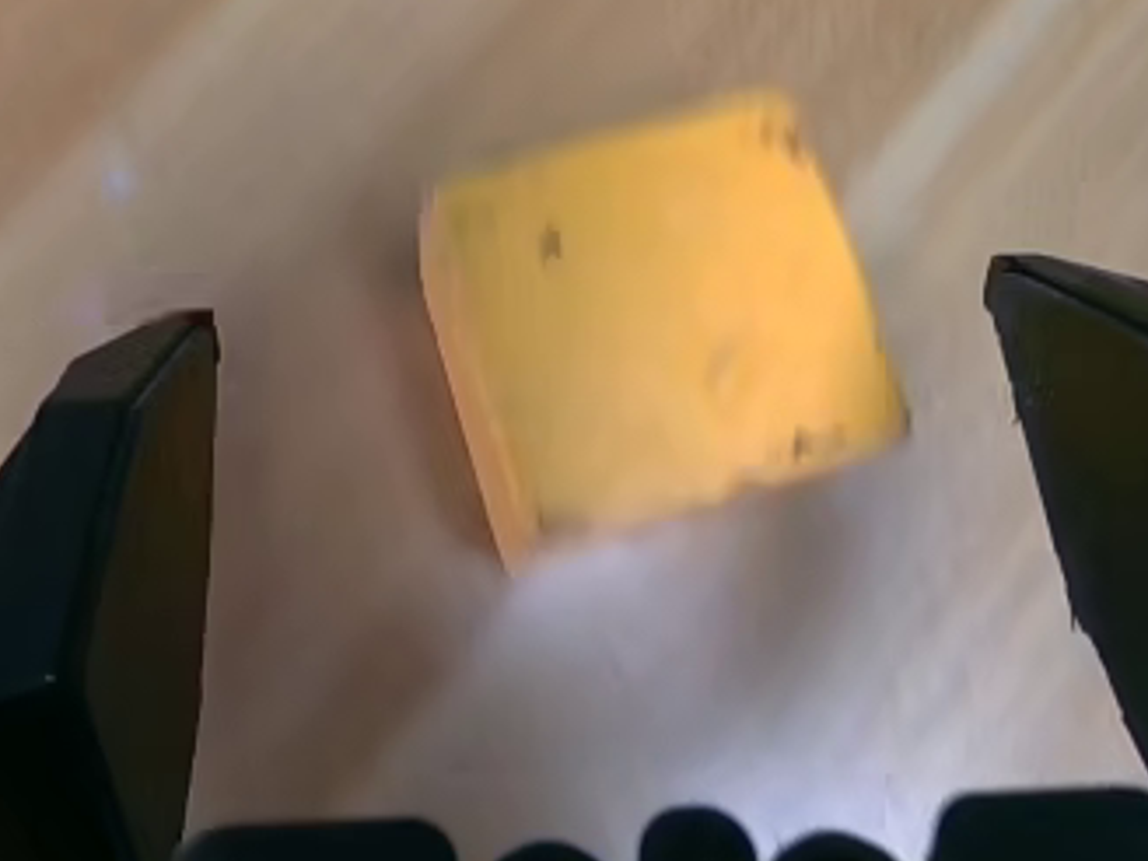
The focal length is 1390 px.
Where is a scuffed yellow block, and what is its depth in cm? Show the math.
Location: (652, 306)
Endpoints: (595, 136), (708, 500)
Span in pixels = sqrt((708 - 595)^2 + (500 - 136)^2) = 381 px
Real span ≈ 4.0 cm
Distance from the camera = focal length * real span / span in pixels = 1390 * 4.0 / 381 = 14.6 cm
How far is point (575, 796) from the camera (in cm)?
16.7
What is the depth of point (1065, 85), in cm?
19.5
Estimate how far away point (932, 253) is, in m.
0.187
